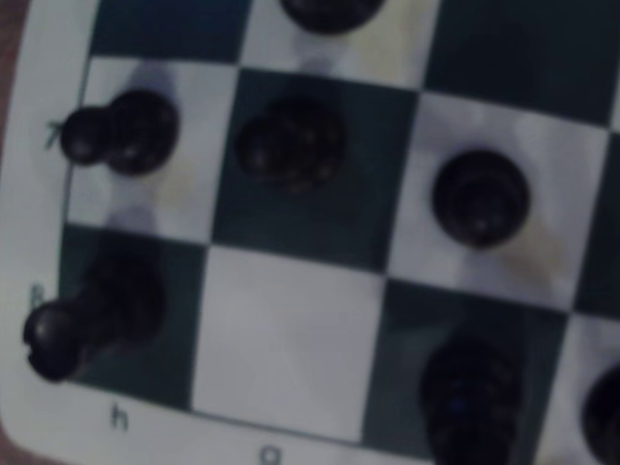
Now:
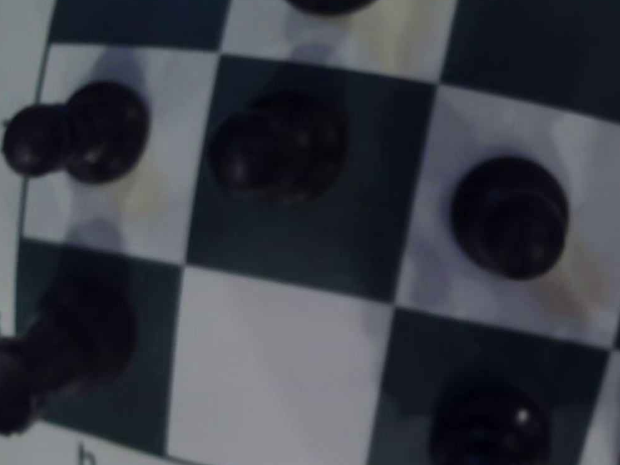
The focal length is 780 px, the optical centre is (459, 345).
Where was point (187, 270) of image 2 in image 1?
[212, 248]
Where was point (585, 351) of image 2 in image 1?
[548, 313]
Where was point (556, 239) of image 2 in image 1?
[515, 213]
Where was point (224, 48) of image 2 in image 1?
[243, 62]
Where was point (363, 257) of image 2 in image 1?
[359, 236]
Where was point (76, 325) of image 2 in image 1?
[118, 293]
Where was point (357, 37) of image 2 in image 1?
[353, 53]
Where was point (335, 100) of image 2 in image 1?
[336, 106]
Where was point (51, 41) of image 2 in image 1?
[92, 53]
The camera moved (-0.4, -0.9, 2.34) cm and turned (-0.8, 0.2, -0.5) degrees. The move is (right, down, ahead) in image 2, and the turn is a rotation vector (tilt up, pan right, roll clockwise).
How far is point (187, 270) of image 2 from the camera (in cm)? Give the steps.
In image 1: (212, 248)
Lens distortion: too large to triangulate
Depth ≈ 12.2 cm
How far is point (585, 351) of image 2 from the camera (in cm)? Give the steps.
In image 1: (548, 313)
Lens distortion: small
With the camera's turn undone = (548, 313) rotated by (0.8, -0.2, 0.5) degrees = (546, 303)
Parallax in y = 303 − 351 = -48 px
Pixels from centre = 303 − 345 = -42 px
Depth = (focal length × move down − pixels from centre × move ahead) ÷ parallax = (780 × (-0.9) − (-42) × 2.34) ÷ (-48) = (-702 − (-98.28)) ÷ (-48) = -603.72 ÷ (-48) = 12.6 cm
